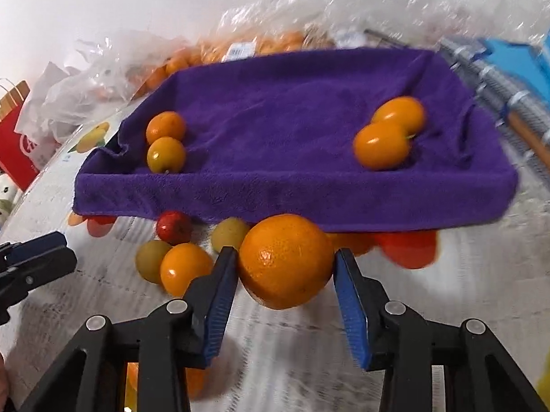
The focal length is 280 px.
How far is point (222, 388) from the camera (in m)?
0.106
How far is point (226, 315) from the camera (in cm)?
8.8
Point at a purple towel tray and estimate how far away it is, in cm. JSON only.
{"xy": [294, 188], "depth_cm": 14.8}
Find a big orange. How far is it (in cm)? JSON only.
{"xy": [285, 260], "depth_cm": 9.6}
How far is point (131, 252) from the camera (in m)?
0.178
